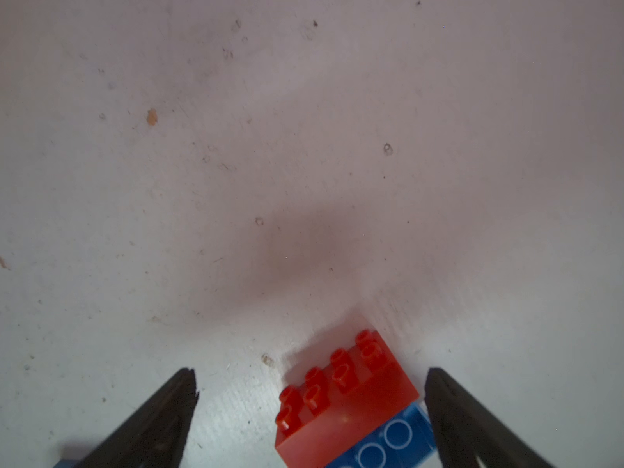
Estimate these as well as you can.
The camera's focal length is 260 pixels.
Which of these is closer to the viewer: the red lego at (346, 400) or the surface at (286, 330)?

red lego at (346, 400)

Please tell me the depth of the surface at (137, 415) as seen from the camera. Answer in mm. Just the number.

69

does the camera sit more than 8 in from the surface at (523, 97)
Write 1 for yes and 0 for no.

0

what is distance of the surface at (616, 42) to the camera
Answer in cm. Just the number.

14.0

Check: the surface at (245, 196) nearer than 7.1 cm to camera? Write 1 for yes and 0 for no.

0

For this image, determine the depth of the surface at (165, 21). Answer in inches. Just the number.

5.3

